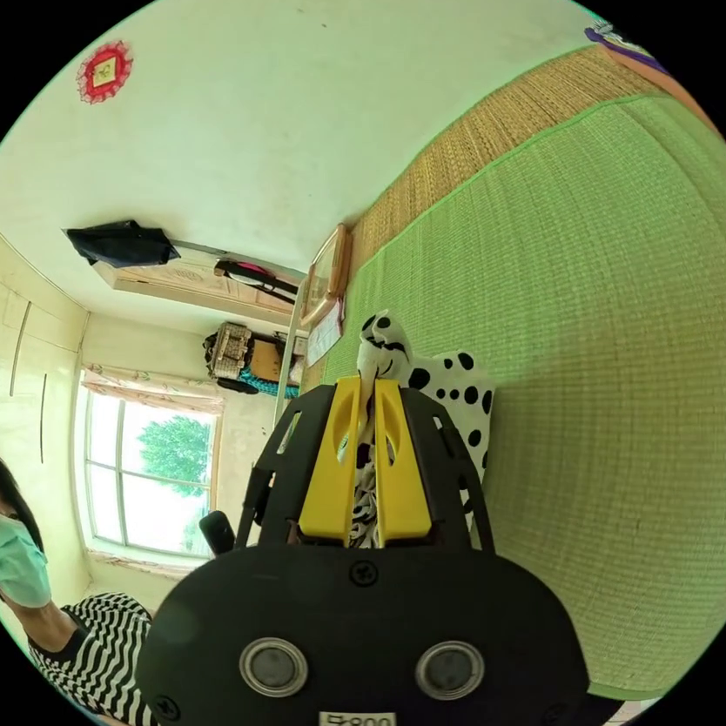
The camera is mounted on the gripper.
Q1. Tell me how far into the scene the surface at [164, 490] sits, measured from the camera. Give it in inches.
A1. 102.1 inches.

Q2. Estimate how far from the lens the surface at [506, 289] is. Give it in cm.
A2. 31.5 centimetres.

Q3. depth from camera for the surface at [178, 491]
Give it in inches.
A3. 105.4 inches.

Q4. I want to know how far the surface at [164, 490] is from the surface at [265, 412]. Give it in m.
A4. 2.060 metres.

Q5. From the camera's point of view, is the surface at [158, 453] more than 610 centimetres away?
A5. No.

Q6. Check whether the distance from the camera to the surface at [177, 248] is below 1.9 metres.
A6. Yes.

